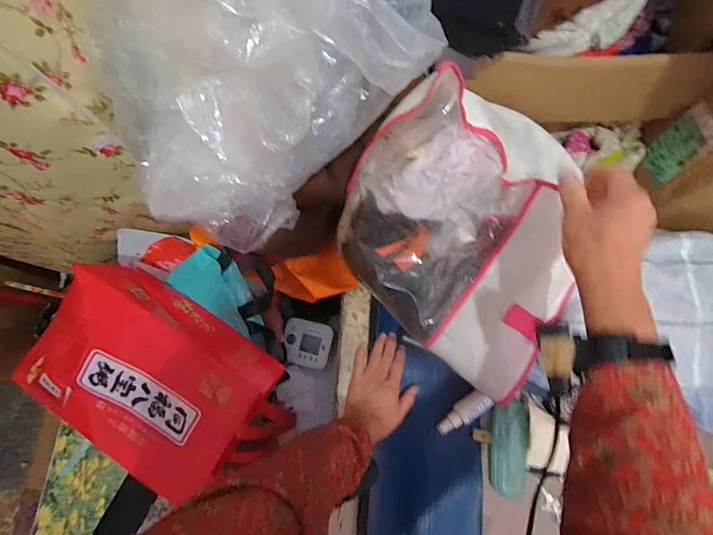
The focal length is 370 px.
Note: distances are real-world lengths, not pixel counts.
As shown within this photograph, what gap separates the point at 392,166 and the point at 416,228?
0.091 metres

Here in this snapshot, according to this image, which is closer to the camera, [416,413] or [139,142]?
[139,142]

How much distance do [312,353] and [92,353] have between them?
0.414 meters

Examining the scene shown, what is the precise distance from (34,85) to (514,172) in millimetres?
649

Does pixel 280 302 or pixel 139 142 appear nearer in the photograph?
pixel 139 142

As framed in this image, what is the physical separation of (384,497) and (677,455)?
0.470 metres

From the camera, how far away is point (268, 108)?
1.374 ft

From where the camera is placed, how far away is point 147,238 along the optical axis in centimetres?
96.6

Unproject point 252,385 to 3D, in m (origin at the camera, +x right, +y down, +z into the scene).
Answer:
(-0.186, 0.212, 0.668)

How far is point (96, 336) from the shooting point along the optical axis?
65.9 centimetres

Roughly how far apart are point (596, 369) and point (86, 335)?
2.542 ft

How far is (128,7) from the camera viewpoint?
0.487 metres

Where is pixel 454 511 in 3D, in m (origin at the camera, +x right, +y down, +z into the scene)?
(0.158, 0.393, 0.604)

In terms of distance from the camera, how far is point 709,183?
600mm

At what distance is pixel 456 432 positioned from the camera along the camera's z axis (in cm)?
63.6

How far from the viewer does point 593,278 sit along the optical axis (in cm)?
33.3

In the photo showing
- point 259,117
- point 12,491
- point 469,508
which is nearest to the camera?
point 259,117

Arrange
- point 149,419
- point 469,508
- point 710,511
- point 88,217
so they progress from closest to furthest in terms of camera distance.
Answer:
point 710,511 → point 469,508 → point 149,419 → point 88,217

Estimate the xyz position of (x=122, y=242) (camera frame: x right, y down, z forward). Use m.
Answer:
(-0.584, -0.063, 0.927)

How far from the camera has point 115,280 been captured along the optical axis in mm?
697

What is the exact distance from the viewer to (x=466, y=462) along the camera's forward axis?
0.620 meters

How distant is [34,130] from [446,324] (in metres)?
0.635

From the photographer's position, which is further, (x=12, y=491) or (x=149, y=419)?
(x=12, y=491)
